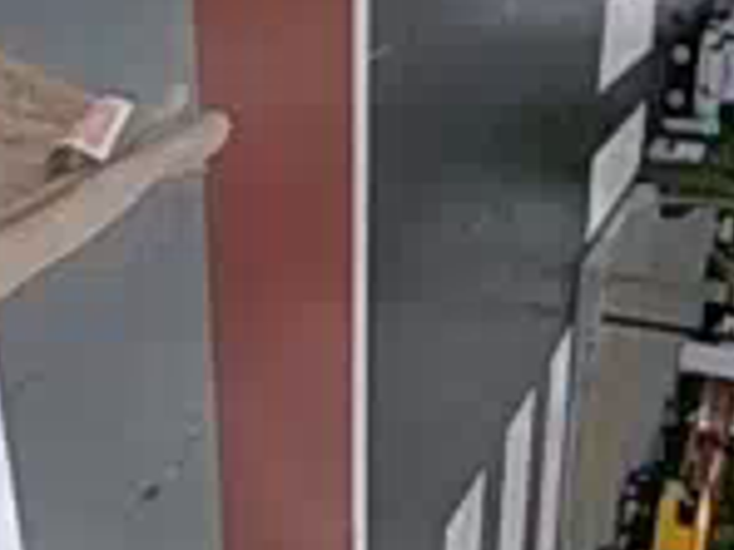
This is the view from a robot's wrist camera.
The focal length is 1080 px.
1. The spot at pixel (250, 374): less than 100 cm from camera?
no
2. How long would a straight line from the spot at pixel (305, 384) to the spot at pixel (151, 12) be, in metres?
1.279 m
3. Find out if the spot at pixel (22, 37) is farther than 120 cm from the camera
yes
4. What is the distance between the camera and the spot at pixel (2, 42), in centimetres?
170.7 cm
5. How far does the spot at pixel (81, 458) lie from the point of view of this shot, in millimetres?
2104 mm
